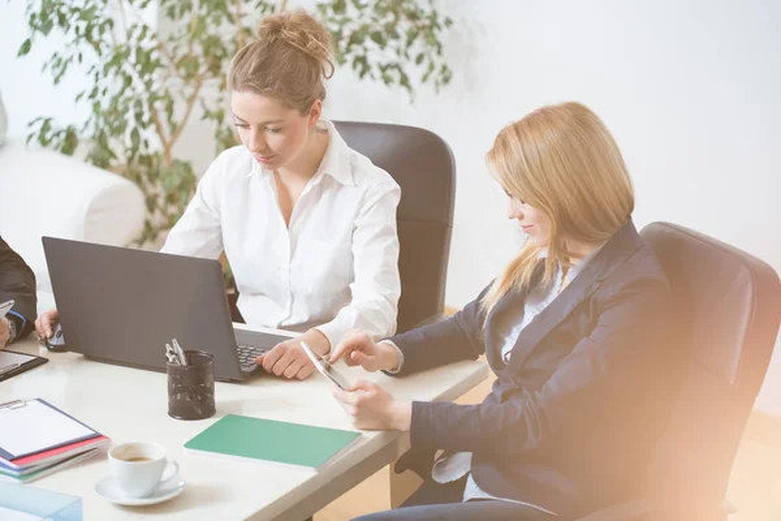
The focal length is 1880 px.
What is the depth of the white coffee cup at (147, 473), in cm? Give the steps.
Edges: (109, 468), (178, 468)
Real span ≈ 11.2 cm
Span in pixels = 178 - 109 = 69 px
Distance = focal length × real span / span in pixels = 1880 × 11.2 / 69 = 305.2 cm
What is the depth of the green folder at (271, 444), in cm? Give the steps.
Edges: (185, 447), (359, 433)
Real span ≈ 30.2 cm
Span in pixels = √((359 - 185)² + (447 - 433)²) = 175 px
Distance = focal length × real span / span in pixels = 1880 × 30.2 / 175 = 324.4 cm
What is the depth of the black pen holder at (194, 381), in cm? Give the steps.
Edges: (191, 350), (191, 420)
Real span ≈ 12.4 cm
Span in pixels = 420 - 350 = 70 px
Distance = focal length × real span / span in pixels = 1880 × 12.4 / 70 = 333.0 cm
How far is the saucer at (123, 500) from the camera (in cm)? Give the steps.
Edges: (94, 489), (184, 489)
Real span ≈ 14.4 cm
Span in pixels = 184 - 94 = 90 px
Distance = focal length × real span / span in pixels = 1880 × 14.4 / 90 = 300.8 cm
